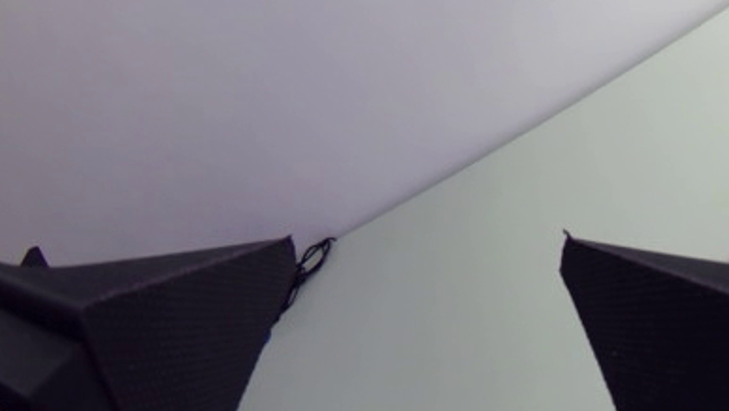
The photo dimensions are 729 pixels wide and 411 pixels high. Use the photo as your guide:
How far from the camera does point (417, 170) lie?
0.832 metres

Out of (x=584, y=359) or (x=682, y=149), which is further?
(x=682, y=149)

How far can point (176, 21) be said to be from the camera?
2.379 ft

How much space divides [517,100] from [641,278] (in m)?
0.720

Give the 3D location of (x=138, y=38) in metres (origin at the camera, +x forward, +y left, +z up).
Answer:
(0.754, 0.483, 0.319)

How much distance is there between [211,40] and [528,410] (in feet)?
2.530

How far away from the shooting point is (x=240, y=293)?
0.085 metres

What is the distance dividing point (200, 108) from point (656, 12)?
35.75 inches

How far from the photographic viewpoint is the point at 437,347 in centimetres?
49.5

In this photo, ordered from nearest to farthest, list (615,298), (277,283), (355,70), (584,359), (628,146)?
(615,298) < (277,283) < (584,359) < (628,146) < (355,70)

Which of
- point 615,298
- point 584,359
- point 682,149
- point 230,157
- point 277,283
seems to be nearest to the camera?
point 615,298

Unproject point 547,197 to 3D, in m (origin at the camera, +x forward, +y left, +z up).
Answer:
(0.564, -0.255, 0.007)

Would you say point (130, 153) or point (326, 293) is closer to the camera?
point (326, 293)

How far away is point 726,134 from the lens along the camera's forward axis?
1.241 feet

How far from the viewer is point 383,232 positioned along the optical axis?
821 millimetres

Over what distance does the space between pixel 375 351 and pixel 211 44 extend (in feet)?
2.000

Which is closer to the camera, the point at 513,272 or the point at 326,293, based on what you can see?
the point at 513,272

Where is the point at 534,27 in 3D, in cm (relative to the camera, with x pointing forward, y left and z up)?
(64.5, -28.8, 30.1)

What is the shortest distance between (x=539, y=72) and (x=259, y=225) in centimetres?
67.6

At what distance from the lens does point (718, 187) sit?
0.347 meters

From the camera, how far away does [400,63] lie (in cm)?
71.8

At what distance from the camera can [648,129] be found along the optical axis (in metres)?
0.498

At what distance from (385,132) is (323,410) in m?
0.500
